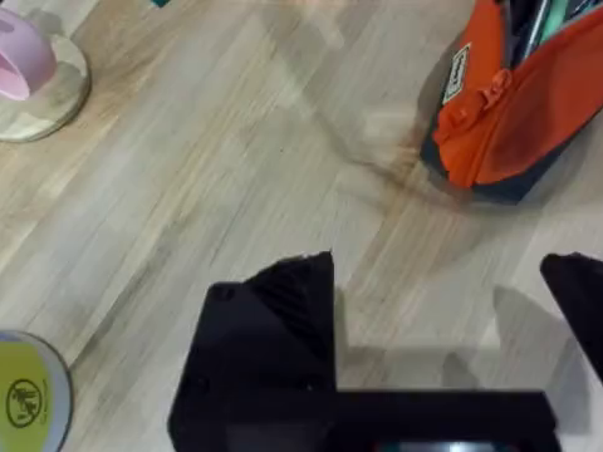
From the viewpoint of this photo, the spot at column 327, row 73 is 36 centimeters away.
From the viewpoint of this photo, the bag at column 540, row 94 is 24 centimeters away.
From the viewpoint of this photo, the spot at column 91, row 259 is 34 centimeters away.
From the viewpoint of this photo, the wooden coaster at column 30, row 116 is 38 centimeters away.
